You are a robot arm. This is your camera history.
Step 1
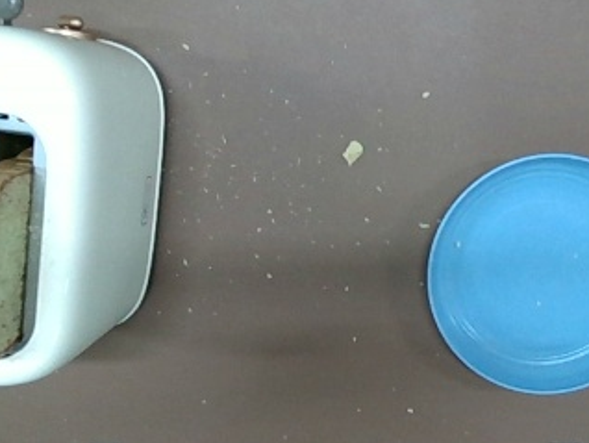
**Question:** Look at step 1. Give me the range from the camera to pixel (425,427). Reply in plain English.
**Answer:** The camera is 615 mm from pixel (425,427).

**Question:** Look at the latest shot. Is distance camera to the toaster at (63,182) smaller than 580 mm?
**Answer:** yes

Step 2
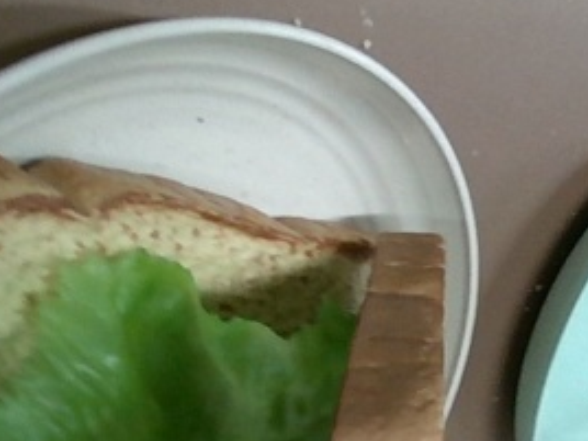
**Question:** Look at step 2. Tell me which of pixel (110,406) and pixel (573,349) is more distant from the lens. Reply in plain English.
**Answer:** That's pixel (573,349).

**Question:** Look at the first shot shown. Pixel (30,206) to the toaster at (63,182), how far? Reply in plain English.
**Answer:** That's roughly 25 mm.

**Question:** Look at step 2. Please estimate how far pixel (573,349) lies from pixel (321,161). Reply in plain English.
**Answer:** I get 195 mm.

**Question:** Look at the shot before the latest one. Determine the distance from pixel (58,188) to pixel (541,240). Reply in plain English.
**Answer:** About 366 mm apart.

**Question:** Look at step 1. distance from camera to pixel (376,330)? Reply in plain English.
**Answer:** That's 605 mm.

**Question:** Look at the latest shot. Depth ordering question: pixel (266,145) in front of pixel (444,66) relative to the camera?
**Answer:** yes

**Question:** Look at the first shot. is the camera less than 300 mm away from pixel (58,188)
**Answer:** no

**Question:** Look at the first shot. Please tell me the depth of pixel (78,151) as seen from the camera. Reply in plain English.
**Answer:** I'd say 447 mm.

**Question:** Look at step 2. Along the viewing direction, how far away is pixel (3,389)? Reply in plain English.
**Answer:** It's about 185 mm away.

